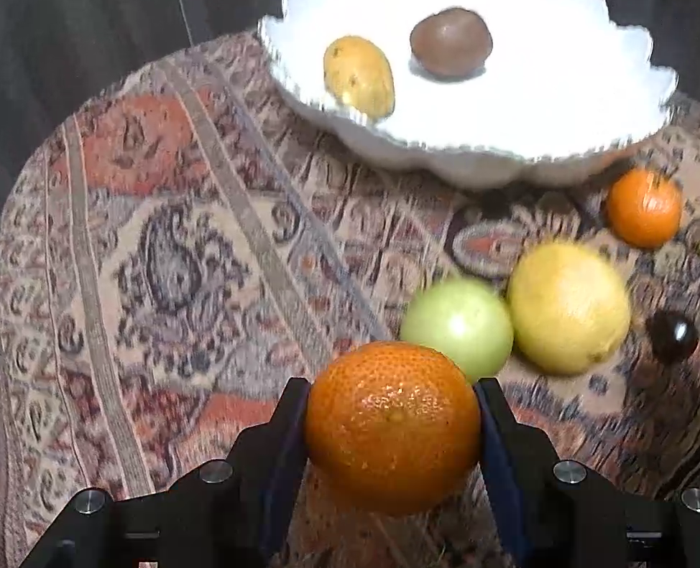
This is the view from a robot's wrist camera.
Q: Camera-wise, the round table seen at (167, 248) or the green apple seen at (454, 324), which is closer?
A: green apple
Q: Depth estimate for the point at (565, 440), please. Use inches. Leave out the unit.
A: 6.7
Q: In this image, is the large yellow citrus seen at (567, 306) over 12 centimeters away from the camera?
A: yes
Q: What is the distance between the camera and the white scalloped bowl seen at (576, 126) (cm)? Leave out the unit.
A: 26.8
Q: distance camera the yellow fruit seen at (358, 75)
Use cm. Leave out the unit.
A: 25.9
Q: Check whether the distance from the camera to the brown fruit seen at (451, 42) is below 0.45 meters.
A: yes
